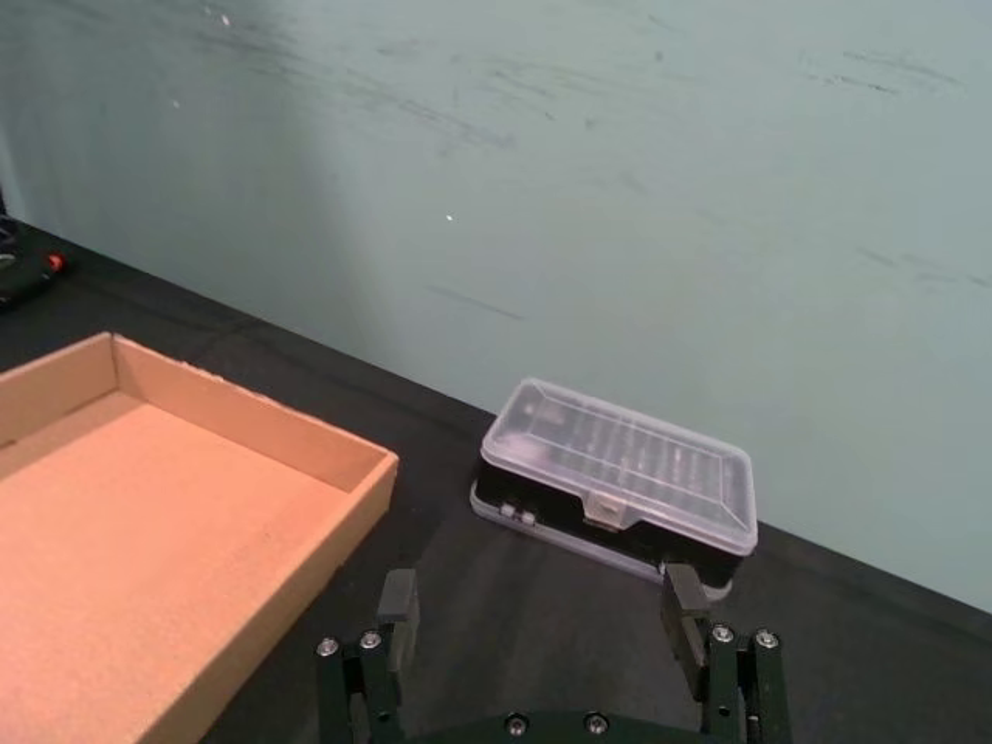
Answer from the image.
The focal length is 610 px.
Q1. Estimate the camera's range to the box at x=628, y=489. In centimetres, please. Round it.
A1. 33 centimetres

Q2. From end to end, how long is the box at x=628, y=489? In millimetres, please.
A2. 151 millimetres

